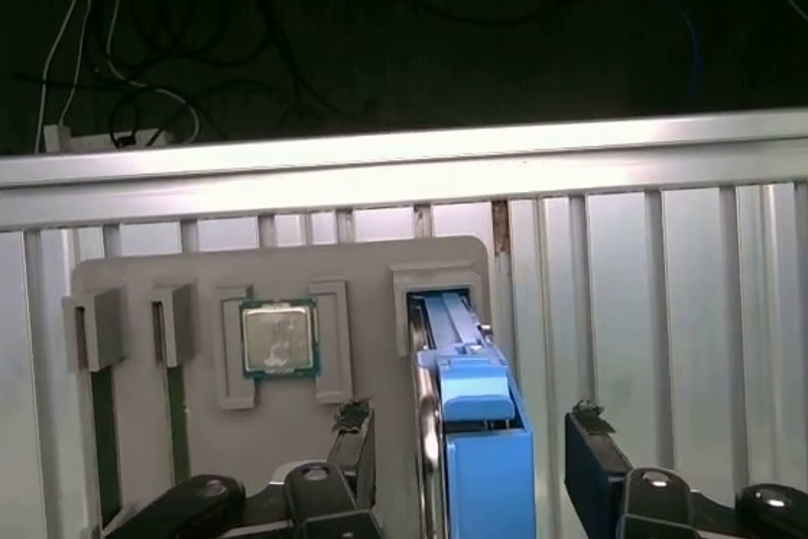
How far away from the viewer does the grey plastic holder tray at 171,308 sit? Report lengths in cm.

26.0 cm

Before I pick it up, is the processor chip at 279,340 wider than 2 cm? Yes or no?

yes

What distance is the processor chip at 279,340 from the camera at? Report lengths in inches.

10.7 in

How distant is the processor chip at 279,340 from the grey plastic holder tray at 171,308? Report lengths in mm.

51 mm

